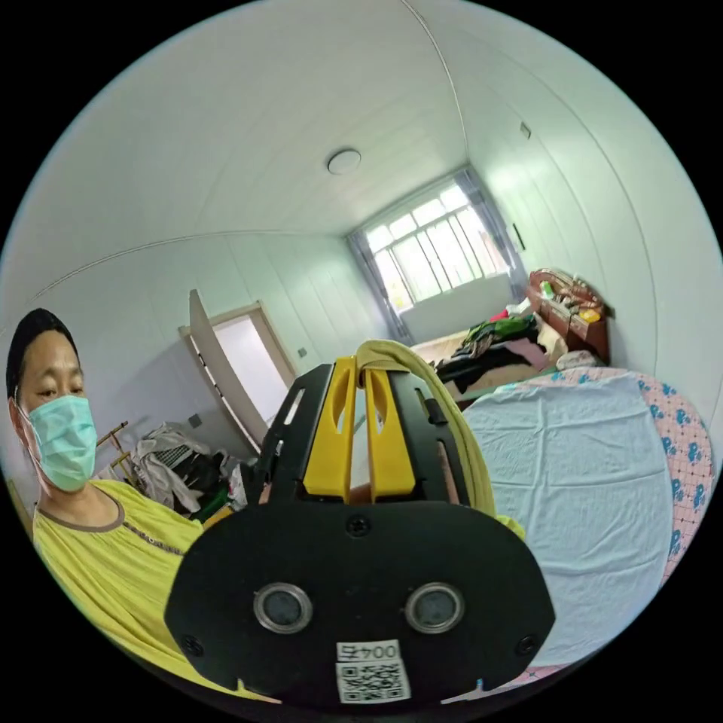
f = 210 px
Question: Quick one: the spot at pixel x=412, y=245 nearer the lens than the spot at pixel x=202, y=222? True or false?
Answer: False

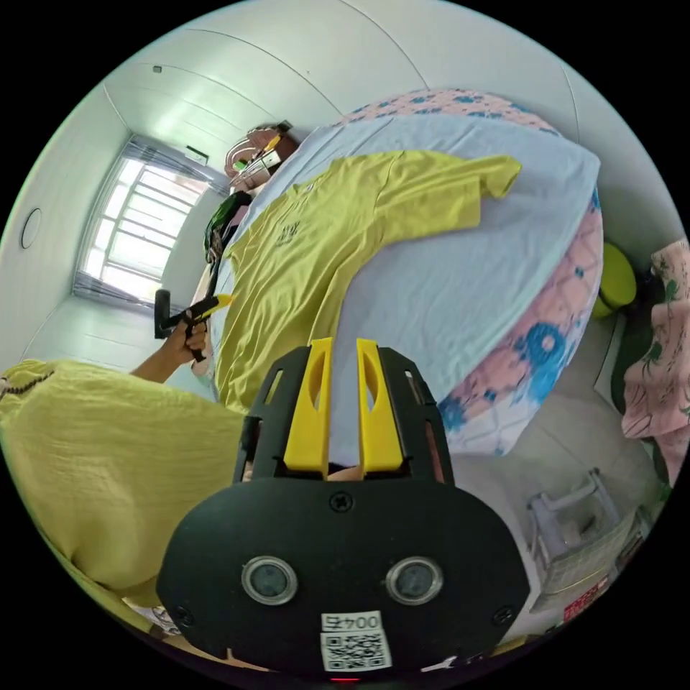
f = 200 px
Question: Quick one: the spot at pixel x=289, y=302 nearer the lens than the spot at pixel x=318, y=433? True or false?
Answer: False

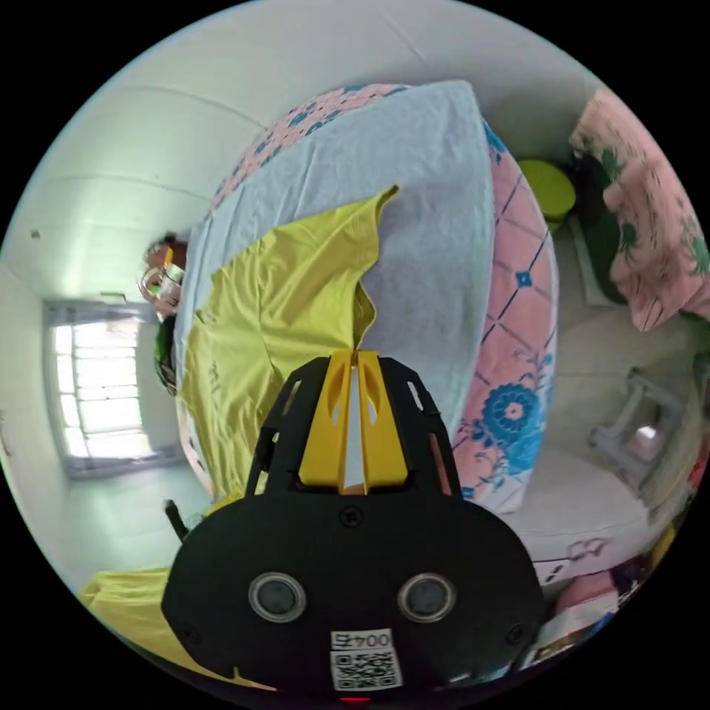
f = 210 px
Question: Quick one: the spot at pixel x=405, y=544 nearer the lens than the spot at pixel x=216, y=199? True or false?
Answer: True

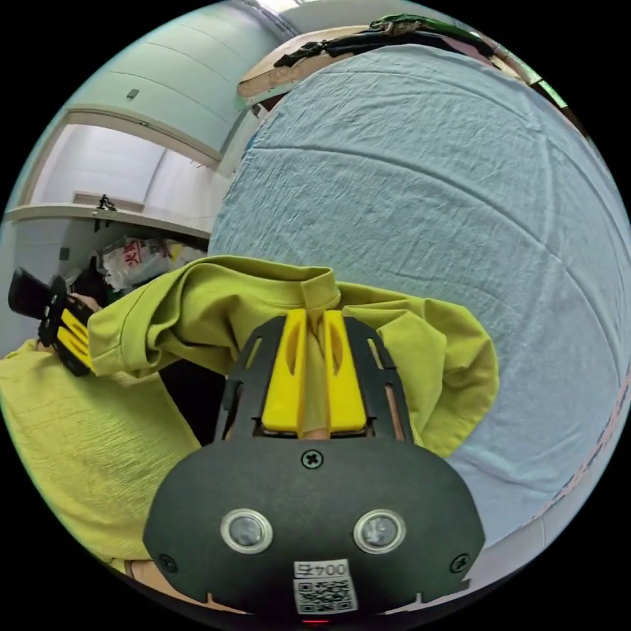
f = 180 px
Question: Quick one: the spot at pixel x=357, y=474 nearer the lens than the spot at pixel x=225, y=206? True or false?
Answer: True

